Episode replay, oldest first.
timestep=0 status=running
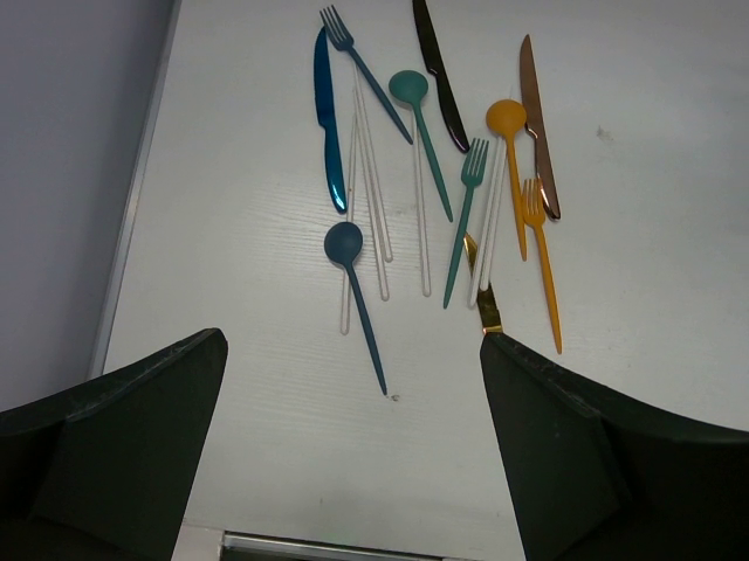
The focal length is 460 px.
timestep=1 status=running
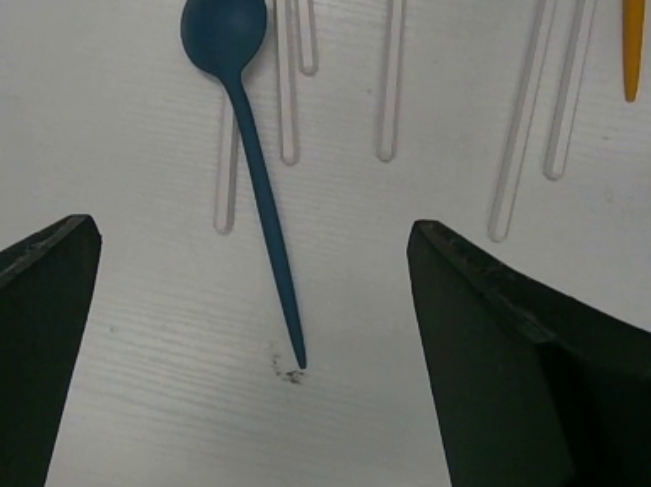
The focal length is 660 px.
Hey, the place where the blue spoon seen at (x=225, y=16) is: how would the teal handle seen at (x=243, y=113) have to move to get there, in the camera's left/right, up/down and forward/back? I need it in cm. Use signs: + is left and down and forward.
0.7, -3.9, -1.1
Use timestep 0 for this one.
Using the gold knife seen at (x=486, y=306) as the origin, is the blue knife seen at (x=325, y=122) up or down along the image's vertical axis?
up
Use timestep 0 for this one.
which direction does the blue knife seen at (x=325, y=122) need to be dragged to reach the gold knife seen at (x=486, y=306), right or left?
right
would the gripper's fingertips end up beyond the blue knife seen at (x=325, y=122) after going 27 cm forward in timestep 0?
no
